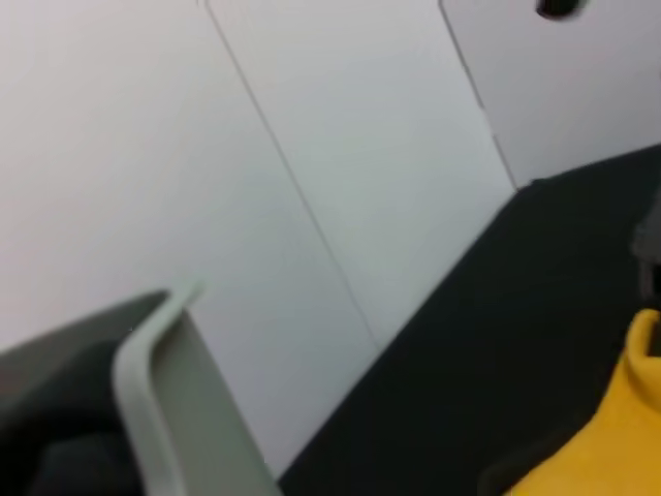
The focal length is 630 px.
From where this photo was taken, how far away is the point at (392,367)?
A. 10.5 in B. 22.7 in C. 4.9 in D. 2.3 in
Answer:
B
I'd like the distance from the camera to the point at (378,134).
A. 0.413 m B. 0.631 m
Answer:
B
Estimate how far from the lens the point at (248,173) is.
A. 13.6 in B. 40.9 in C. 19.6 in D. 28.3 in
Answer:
C
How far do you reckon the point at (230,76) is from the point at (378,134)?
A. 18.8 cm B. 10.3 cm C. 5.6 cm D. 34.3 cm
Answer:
A
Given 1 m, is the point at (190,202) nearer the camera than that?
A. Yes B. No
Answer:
A
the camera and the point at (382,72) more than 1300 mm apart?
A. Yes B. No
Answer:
B
